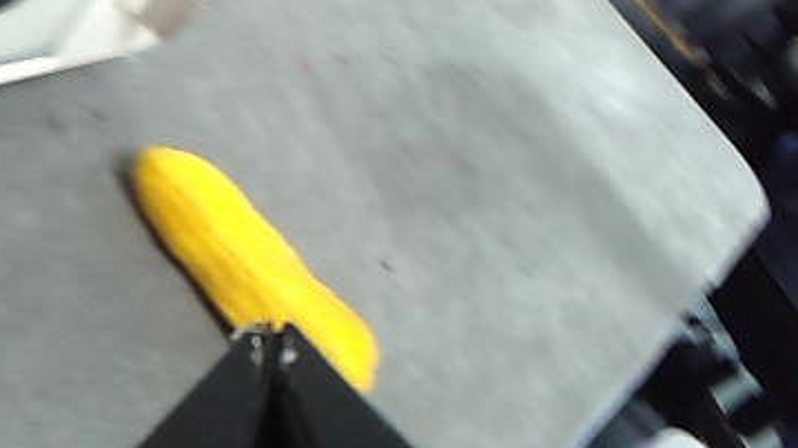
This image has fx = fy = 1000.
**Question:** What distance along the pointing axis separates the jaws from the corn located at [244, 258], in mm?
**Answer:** I'd say 259 mm.

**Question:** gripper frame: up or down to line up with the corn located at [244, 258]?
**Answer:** You'd move down.

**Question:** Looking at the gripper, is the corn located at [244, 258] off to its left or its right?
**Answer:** The answer is left.

